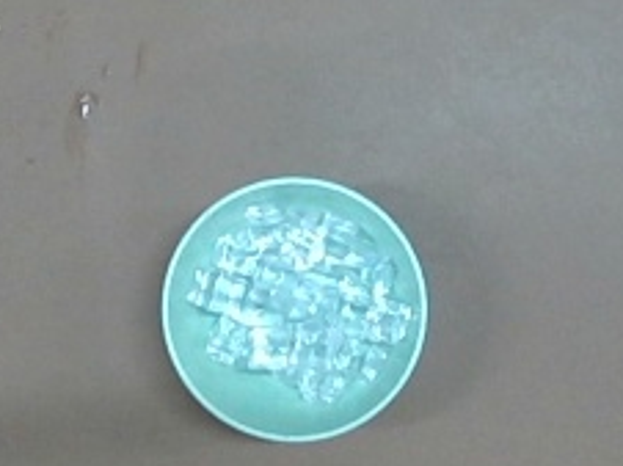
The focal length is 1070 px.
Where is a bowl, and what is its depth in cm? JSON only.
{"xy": [257, 403], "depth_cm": 57.5}
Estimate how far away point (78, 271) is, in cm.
59.2
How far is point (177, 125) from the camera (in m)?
0.584
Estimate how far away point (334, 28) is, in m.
0.579
